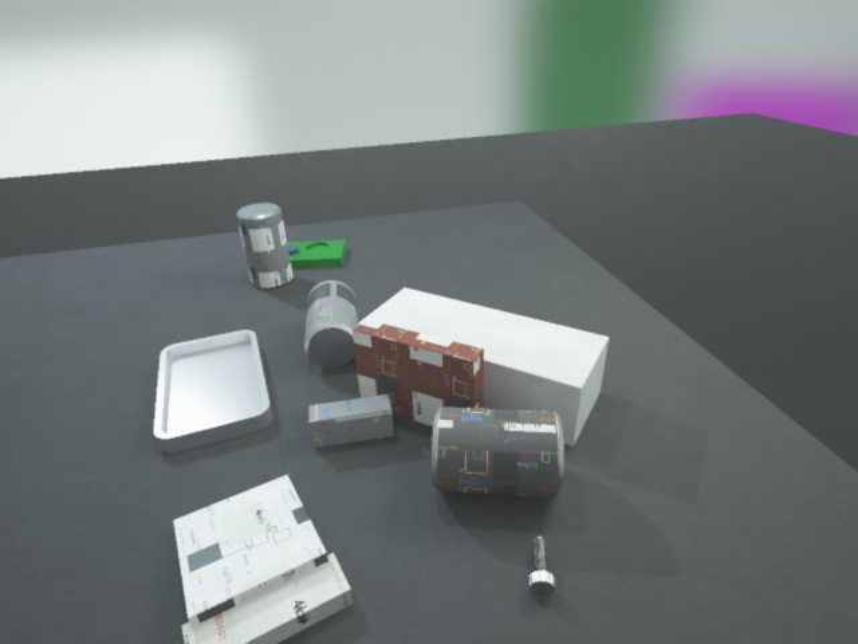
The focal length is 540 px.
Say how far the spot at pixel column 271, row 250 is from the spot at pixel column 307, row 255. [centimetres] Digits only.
11
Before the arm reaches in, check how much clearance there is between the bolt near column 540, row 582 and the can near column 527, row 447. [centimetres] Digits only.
4
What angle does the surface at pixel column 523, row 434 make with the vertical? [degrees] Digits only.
69
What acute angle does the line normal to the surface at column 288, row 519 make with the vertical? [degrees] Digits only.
10
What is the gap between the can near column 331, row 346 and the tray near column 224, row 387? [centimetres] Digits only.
5
